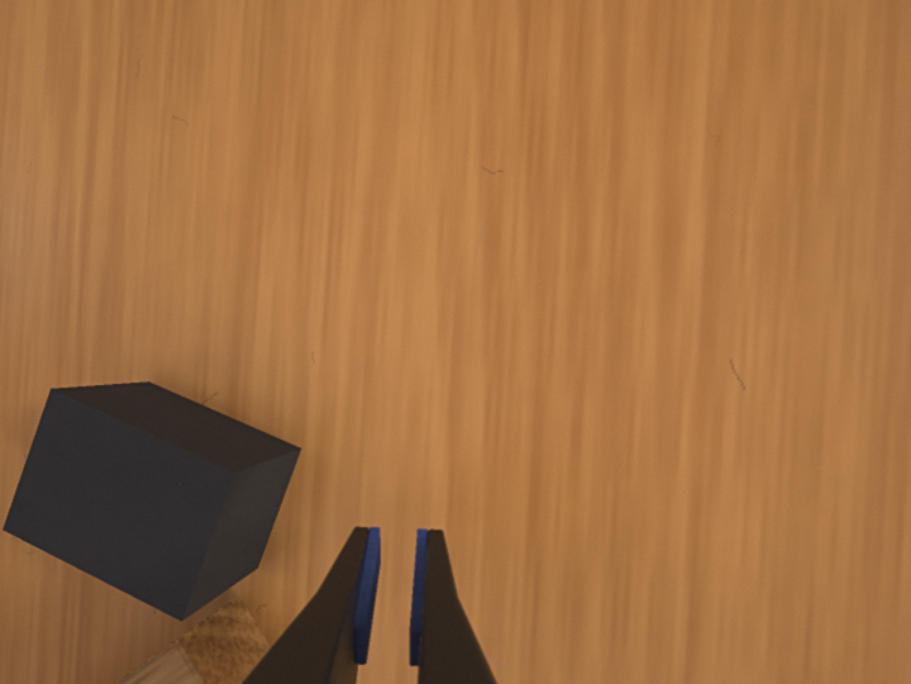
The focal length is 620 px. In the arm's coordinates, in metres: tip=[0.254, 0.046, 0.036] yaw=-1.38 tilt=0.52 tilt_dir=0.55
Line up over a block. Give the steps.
Block: pixel (151, 492)
Spot straight below the gripper: (445, 491)
Offset right in the image ≈ -0.065 m
Offset up in the image ≈ 0.002 m
Image right, in the arm's axes = (cos(yaw), sin(yaw)) = (cos(-1.38), sin(-1.38)) = (0.190, -0.982)
Image up, in the arm's axes = (-sin(yaw), cos(yaw)) = (0.982, 0.190)
Move = offset right × image right + offset up × image up = -0.065 × (0.190, -0.982) + 0.002 × (0.982, 0.190) = (-0.010, 0.064) m
New position = tip + move = (0.254, 0.046) + (-0.010, 0.064) = (0.244, 0.110) m
Distance to move = √((-0.010)² + 0.064²) = 0.065 m
Lined up to begin with (within 0.02 m)? 0.065 ≥ 0.02, so no
